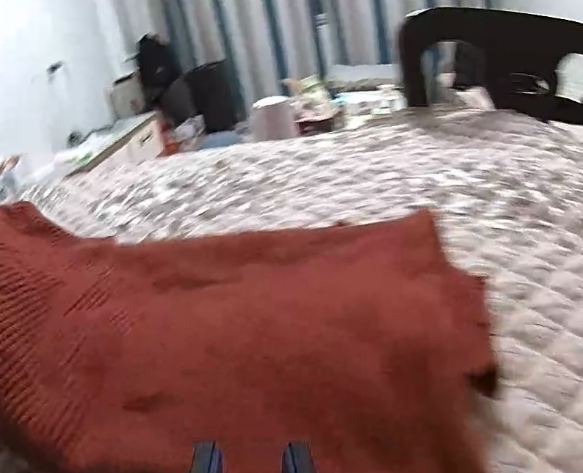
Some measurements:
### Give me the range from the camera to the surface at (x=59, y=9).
The surface at (x=59, y=9) sits about 2.467 meters away.

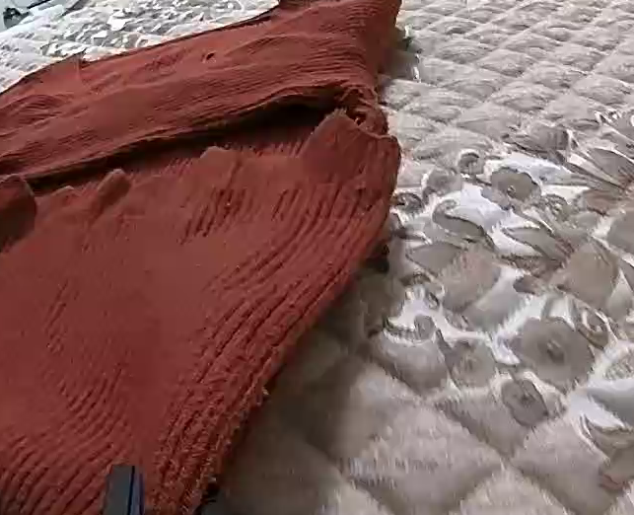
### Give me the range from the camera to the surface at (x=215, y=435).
The surface at (x=215, y=435) sits about 0.129 meters away.

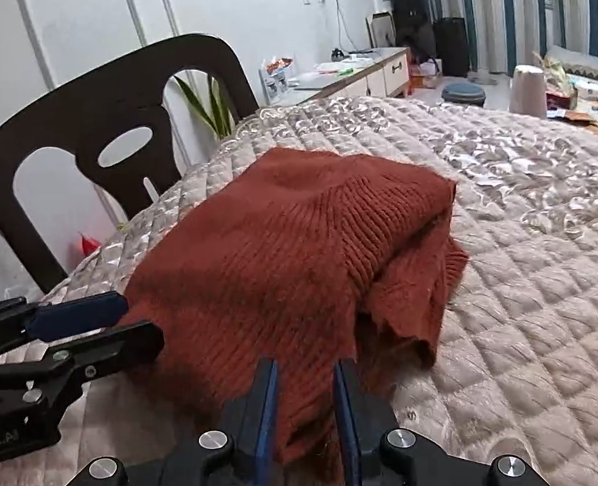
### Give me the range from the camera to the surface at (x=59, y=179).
The surface at (x=59, y=179) sits about 1.128 meters away.

